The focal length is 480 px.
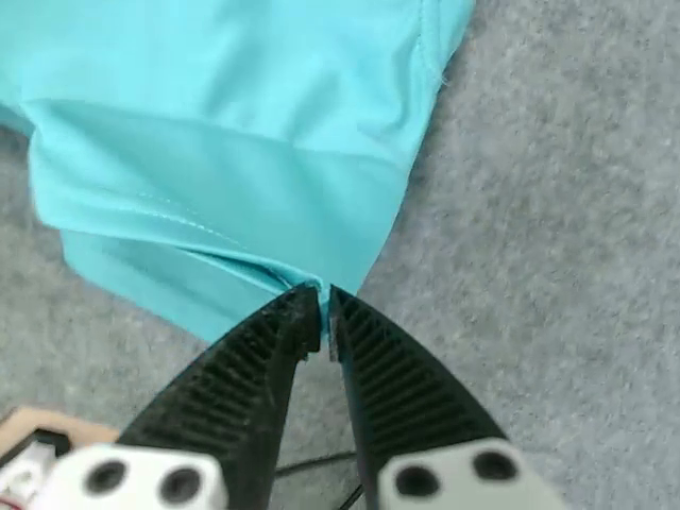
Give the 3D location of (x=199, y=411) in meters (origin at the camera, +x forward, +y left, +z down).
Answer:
(0.089, 0.025, 0.030)

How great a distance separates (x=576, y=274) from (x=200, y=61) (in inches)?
8.96

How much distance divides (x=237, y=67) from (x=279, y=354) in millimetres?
154

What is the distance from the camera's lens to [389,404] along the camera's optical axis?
0.091 meters

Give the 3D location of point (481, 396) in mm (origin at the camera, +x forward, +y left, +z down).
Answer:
(272, -83, 83)

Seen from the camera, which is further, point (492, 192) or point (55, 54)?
point (492, 192)

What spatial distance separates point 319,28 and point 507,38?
97 mm

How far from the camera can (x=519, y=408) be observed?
0.279 m

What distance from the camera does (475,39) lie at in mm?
241

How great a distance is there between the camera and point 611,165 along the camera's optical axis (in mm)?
268

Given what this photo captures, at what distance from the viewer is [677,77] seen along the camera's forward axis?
0.890 feet

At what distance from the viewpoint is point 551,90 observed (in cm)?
25.4

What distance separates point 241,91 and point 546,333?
8.26 inches

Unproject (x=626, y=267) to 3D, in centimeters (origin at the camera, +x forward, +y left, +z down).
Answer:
(28.2, -17.0, 1.1)

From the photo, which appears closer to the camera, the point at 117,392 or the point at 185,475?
the point at 185,475

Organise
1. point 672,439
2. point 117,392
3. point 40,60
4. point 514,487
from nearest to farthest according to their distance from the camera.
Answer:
point 514,487, point 40,60, point 117,392, point 672,439

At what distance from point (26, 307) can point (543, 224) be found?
25.8 centimetres

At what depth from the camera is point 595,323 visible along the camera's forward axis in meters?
0.283

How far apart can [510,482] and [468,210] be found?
7.66 inches

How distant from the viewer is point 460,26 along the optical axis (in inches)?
9.18

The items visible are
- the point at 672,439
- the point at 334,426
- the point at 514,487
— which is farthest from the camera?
the point at 672,439

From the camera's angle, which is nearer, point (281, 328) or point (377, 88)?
point (281, 328)

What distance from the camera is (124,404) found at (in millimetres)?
227
